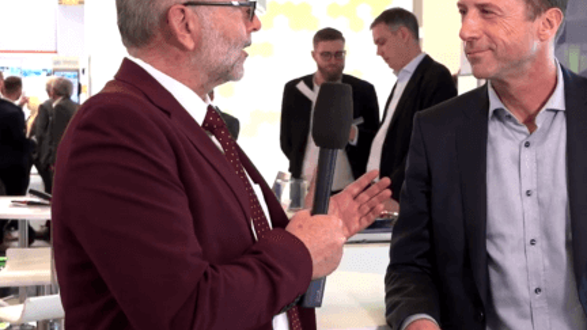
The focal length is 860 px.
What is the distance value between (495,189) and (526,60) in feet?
1.04

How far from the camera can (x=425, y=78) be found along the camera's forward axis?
4.37 metres

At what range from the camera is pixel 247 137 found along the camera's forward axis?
6913 mm

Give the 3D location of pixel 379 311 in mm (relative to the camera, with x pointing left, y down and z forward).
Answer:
(-217, 369, 2152)

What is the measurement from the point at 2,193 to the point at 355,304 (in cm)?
782

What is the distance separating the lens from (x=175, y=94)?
60.6 inches

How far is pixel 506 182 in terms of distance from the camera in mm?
1936

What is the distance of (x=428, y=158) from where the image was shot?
2.02 m

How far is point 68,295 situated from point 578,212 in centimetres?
107

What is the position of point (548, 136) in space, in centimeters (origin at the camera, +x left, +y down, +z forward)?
(-59, -7, 195)

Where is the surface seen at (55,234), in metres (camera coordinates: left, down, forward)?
(0.39, 0.11, 1.45)

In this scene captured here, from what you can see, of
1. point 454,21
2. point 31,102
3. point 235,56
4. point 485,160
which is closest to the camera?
point 235,56

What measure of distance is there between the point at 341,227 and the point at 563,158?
65 centimetres

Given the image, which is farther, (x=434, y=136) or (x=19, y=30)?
(x=19, y=30)

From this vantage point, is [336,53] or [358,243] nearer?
[358,243]

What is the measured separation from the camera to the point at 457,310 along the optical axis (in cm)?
194

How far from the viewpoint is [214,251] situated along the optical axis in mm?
1424

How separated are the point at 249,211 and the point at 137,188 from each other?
256 mm

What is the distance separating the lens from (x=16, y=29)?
37.0ft

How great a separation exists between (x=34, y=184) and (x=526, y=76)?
10475mm

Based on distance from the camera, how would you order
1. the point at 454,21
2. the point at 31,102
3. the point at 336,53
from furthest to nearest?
the point at 454,21 > the point at 31,102 > the point at 336,53

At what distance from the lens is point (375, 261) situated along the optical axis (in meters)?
3.25

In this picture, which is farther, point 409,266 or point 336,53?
point 336,53
